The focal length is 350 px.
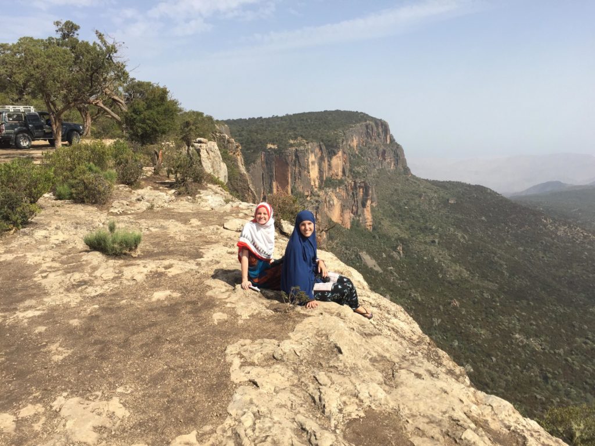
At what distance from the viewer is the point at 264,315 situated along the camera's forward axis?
460 centimetres

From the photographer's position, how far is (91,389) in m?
3.14

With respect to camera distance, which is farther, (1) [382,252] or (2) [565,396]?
(1) [382,252]

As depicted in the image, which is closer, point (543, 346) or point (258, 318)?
point (258, 318)

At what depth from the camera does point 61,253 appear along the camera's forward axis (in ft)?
21.4

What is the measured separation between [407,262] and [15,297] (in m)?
63.0

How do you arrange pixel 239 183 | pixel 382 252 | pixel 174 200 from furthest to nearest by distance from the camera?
pixel 382 252, pixel 239 183, pixel 174 200

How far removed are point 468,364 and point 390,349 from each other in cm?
3209

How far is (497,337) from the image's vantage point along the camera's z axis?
3725 centimetres

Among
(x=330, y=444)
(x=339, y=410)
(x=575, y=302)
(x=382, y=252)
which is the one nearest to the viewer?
(x=330, y=444)

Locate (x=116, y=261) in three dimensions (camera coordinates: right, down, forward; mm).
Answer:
(-3224, 678, 6160)

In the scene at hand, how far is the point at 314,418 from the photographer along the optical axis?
117 inches

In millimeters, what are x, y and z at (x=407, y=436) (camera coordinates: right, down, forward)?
(920, 1785, 2891)

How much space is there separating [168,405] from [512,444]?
3.03m

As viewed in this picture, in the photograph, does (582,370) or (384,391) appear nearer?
(384,391)

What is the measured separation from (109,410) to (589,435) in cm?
835

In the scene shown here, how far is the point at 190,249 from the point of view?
711cm

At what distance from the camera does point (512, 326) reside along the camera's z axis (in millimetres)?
40250

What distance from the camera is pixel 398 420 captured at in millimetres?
3070

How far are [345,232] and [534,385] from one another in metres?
46.2

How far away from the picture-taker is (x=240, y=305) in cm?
476

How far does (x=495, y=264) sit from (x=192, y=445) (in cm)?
6806

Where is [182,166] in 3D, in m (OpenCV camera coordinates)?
(-4.09, -2.00, 12.33)
